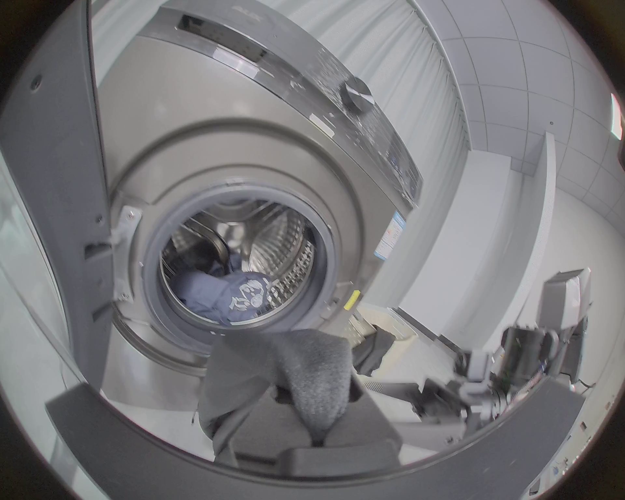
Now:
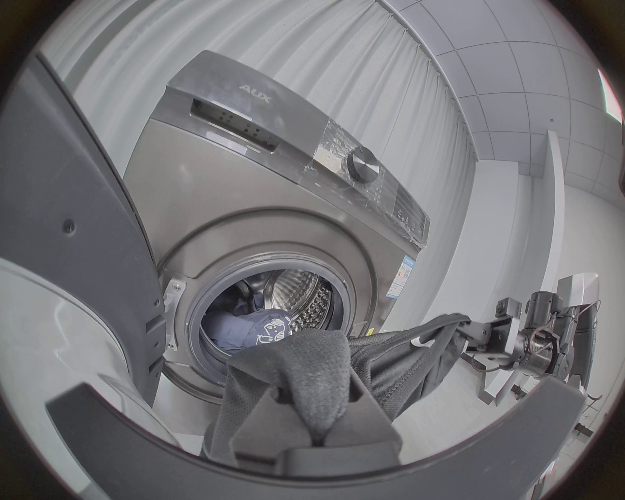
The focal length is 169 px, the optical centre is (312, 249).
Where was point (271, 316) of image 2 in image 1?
[248, 278]
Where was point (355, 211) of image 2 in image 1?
[346, 144]
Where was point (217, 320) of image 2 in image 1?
[187, 279]
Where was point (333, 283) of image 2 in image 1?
[317, 227]
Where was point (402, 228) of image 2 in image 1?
[395, 177]
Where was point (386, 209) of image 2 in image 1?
[379, 150]
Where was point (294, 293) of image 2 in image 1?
[275, 258]
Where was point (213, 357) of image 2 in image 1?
[177, 315]
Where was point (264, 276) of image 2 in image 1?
[242, 234]
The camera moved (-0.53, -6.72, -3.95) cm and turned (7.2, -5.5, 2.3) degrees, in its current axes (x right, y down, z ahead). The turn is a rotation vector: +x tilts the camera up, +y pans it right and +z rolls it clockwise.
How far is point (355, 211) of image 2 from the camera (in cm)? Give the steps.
Match in image 1: (346, 144)
Lens distortion: too large to triangulate
Depth ~ 28.1 cm
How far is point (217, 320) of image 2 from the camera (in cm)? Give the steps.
Match in image 1: (187, 279)
Lens distortion: too large to triangulate
Depth ~ 40.7 cm
